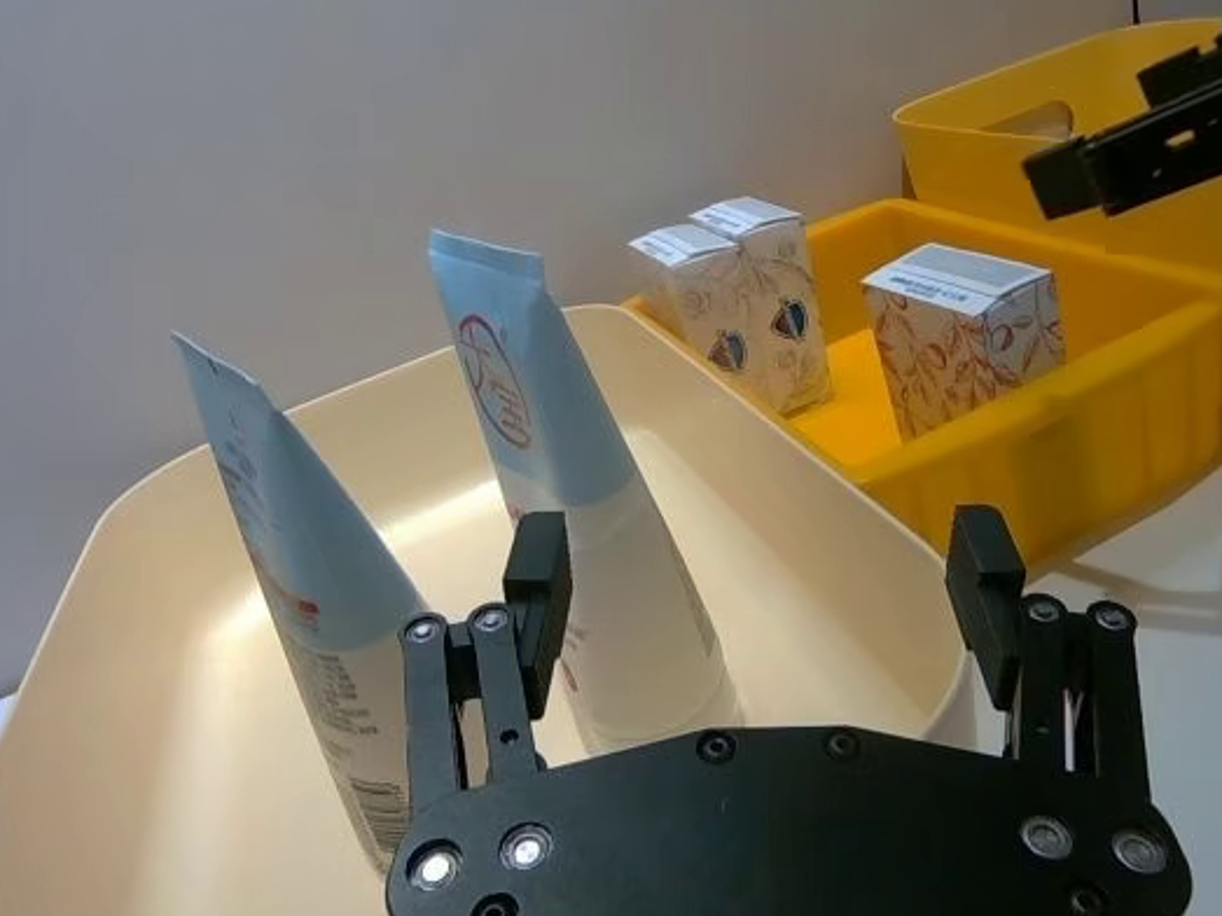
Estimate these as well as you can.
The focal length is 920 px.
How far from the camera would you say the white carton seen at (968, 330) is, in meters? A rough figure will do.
0.30 meters
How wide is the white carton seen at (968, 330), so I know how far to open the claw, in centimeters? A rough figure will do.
7 centimeters
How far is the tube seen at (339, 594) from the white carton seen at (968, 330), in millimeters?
202 millimeters
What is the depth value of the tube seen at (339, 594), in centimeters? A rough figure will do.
20 centimeters
